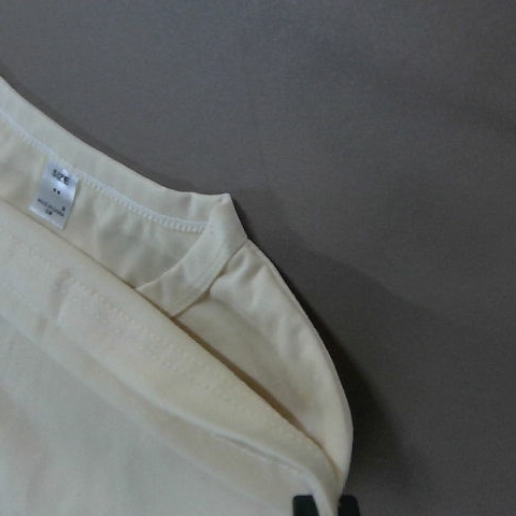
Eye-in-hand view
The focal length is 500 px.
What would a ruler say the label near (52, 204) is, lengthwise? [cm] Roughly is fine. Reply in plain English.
At full length, the label near (52, 204) measures close to 3 centimeters.

